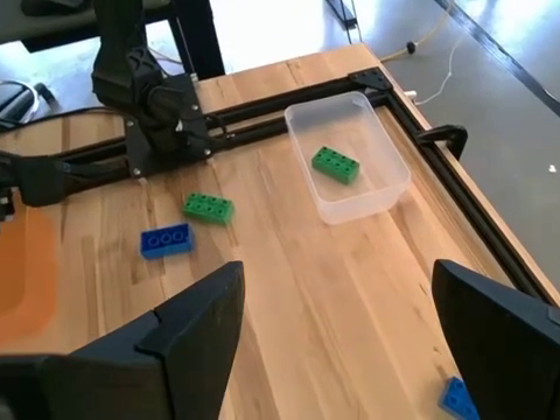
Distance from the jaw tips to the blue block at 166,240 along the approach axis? 35.9 centimetres from the fingertips.
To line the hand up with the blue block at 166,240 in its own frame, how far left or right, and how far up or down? Move 19.8 centimetres left and 15.7 centimetres down.
